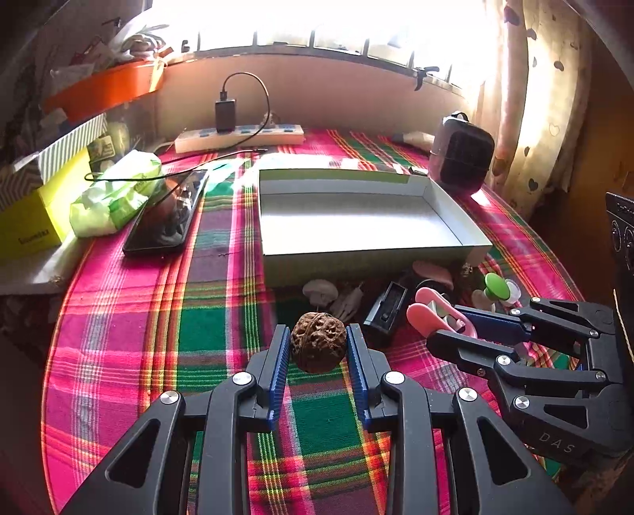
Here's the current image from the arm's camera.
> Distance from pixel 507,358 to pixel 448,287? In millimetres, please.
111 mm
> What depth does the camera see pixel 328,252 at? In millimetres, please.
179 mm
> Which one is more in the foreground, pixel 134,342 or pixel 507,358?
pixel 507,358
